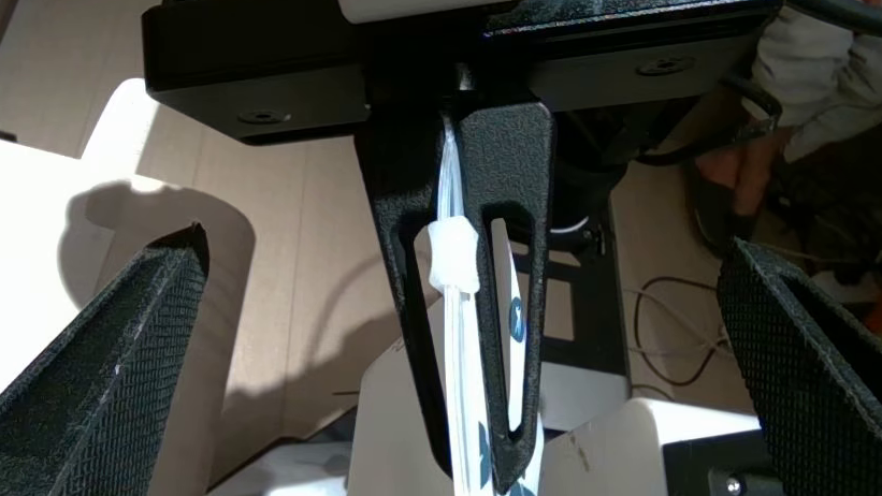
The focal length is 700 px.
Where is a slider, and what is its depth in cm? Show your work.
Pixel: (452, 256)
Opposite edges: (452, 216), (454, 290)
Span in pixels = √((454 − 452)² + (290 − 216)²) = 74 px
Physical span ≈ 1.4 cm
Depth = focal length × physical span ÷ span in pixels = 700 × 1.4 ÷ 74 = 13.2 cm
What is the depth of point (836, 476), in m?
0.085
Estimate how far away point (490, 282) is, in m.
0.133
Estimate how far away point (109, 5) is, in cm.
135.9
